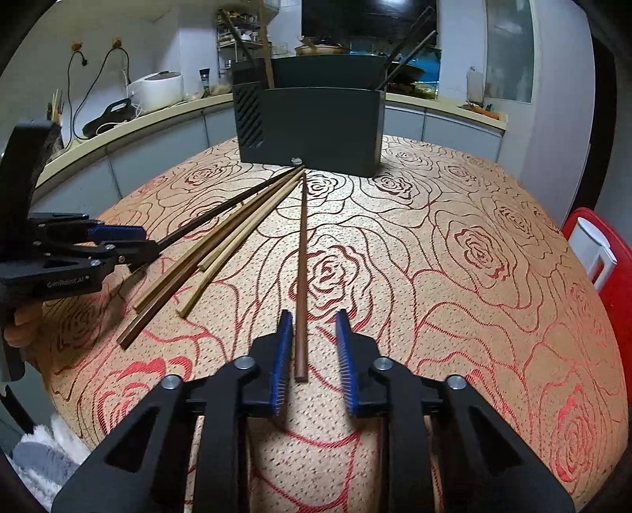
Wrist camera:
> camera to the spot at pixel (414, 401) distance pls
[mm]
60
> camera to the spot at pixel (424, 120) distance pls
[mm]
873
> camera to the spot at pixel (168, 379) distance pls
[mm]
64
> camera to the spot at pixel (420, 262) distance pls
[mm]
171
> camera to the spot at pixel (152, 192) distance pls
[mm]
287
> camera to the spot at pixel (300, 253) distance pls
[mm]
178
